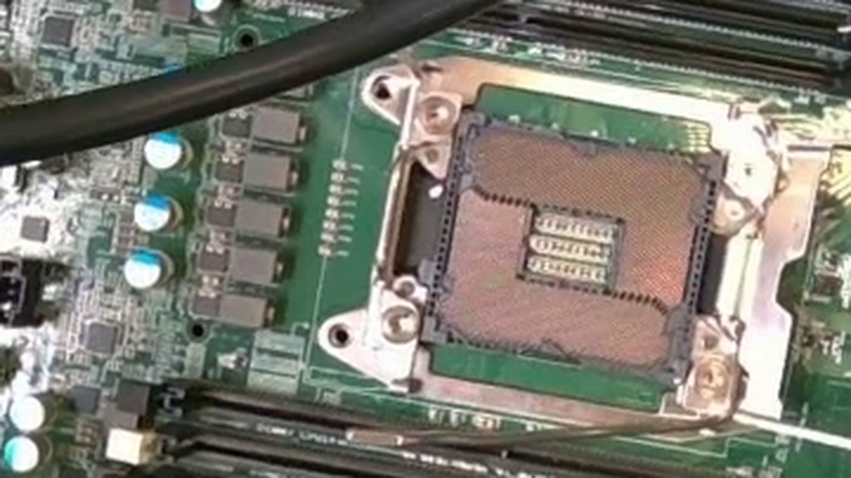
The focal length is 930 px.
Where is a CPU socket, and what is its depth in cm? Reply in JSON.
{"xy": [533, 242], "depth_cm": 20.9}
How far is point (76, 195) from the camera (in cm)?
21.3
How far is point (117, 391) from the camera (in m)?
0.213
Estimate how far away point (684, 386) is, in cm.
20.6
